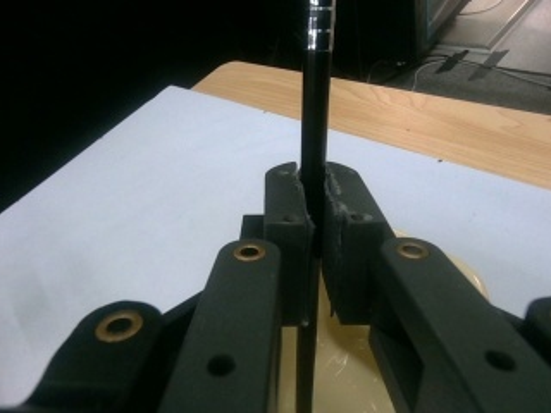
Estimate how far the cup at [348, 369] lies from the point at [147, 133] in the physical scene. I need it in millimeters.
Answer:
365
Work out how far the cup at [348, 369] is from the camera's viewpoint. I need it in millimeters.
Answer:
205
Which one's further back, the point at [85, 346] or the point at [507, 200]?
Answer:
point at [507, 200]
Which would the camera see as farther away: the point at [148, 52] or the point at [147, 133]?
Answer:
point at [148, 52]
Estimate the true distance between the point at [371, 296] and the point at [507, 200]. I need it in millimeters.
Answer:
217
